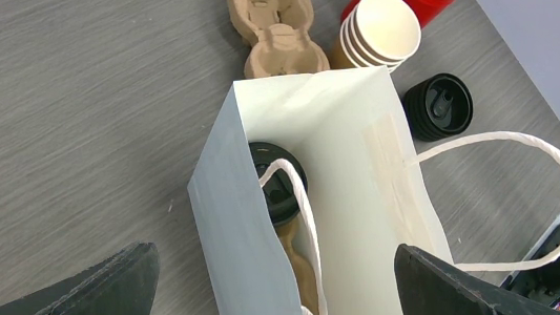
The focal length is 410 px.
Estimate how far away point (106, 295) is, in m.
0.105
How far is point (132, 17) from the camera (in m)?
0.515
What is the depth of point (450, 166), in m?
0.642
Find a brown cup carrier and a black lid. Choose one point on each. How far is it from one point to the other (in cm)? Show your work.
Brown cup carrier: pixel (270, 8), depth ~ 56.3 cm
Black lid: pixel (280, 197), depth ~ 38.4 cm
Gap in the image plane ~ 26.0 cm
Depth gap = 56.3 - 38.4 = 17.9 cm
Total distance = sqrt(gap in the image plane**2 + depth gap**2) = sqrt(26.0**2 + 17.9**2) = 31.6 cm
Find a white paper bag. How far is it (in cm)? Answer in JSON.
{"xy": [340, 121], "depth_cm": 34.5}
